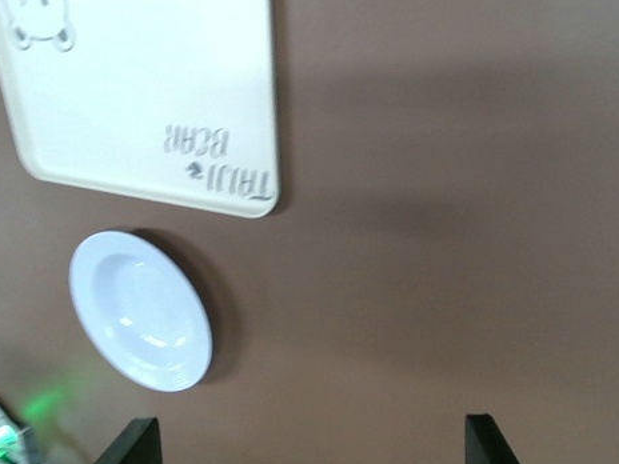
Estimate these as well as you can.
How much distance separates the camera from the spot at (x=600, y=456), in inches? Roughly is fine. It's 18 inches away.
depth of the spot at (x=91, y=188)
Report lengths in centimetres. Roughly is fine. Around 66 centimetres.
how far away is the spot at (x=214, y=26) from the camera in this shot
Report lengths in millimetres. It's 485 millimetres away.
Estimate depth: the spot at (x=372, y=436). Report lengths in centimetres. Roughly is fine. I'd estimate 58 centimetres.
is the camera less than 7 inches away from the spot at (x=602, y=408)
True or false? false
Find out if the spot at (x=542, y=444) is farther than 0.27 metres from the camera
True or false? true
